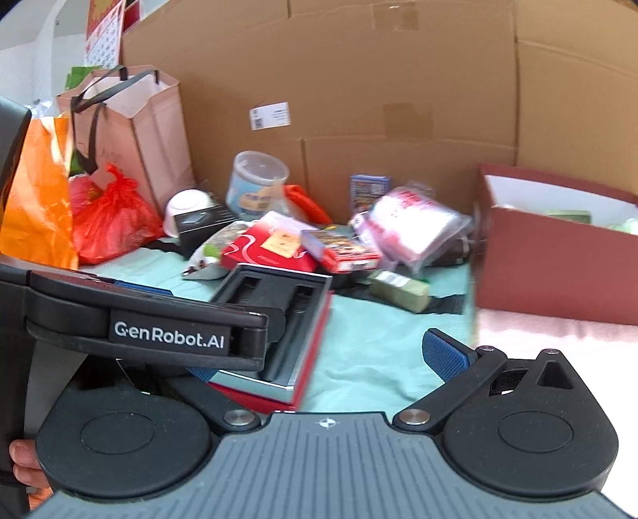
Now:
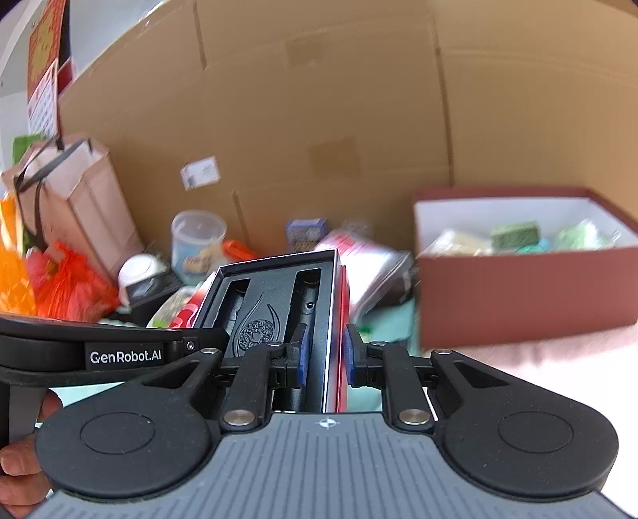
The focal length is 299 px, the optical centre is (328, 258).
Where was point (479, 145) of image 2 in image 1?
[544, 132]
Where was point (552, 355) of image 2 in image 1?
[593, 334]
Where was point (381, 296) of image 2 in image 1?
[442, 253]
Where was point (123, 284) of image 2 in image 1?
[170, 214]
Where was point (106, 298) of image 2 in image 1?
[150, 227]
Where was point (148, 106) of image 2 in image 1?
[223, 47]
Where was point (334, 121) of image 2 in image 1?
[413, 85]
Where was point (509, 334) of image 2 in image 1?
[558, 307]
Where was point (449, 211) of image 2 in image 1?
[509, 188]
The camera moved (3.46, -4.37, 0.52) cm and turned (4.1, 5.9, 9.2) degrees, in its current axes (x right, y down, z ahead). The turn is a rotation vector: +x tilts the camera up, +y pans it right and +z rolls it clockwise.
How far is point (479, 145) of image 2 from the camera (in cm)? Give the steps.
Same point in image 1: (544, 132)
Lens distortion: too large to triangulate
Depth ≈ 34.3 cm
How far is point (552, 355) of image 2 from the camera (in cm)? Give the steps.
Same point in image 1: (593, 334)
Lens distortion: too large to triangulate
Depth ≈ 21.8 cm
